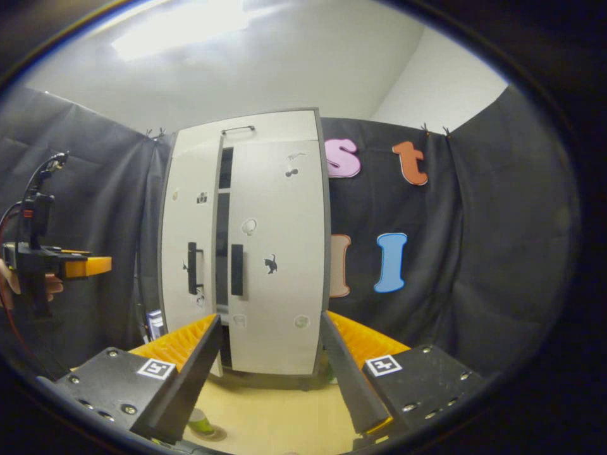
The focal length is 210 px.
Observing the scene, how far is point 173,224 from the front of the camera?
0.505 m

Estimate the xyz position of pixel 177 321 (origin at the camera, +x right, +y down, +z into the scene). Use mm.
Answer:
(-370, 328, 465)

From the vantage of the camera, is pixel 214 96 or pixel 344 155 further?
pixel 214 96

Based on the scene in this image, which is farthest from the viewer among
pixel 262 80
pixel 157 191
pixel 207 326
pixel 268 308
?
pixel 262 80

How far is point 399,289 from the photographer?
865 mm

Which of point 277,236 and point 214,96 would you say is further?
point 214,96

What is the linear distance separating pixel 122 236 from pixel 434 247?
5.051 ft

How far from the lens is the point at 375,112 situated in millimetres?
1909

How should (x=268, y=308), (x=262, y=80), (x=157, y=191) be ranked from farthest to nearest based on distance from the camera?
(x=262, y=80)
(x=157, y=191)
(x=268, y=308)

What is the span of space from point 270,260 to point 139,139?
1034 millimetres

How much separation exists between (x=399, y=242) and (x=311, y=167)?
1.992 feet

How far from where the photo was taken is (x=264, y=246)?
1.688 ft

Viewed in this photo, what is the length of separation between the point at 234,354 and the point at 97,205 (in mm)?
897

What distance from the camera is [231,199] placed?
531 mm

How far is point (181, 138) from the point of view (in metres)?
0.570

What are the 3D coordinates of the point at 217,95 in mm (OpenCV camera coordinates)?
(-801, -1561, 1526)

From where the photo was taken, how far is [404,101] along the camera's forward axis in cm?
132.1

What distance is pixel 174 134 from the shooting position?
0.574 metres

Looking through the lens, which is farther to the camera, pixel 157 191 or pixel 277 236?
pixel 157 191

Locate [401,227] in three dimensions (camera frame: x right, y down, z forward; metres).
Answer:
(0.468, -0.004, 0.881)

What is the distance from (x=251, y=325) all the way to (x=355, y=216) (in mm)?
651

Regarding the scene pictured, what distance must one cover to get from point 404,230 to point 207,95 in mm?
2179

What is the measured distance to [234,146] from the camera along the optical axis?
55.7 cm
